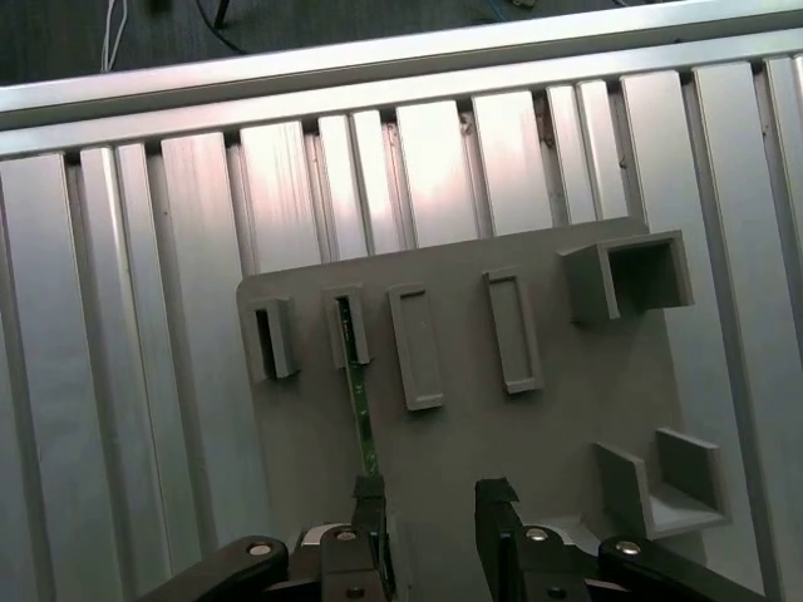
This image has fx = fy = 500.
Suppose the robot wants the grey fixture plate near [595, 383] dead centre in its view. Should it rotate the camera left or right?

right

With x growing to the right, is centre_x minus the grey fixture plate near [595, 383]'s x less than zero?

yes

